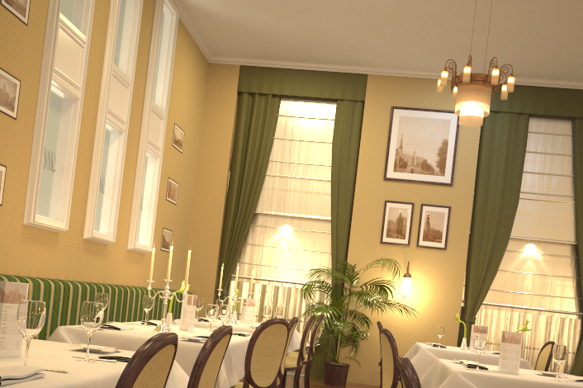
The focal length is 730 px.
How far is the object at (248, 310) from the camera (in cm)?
806.0
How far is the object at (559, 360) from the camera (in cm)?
465.4
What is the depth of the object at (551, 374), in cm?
503.1
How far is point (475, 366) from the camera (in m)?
5.018
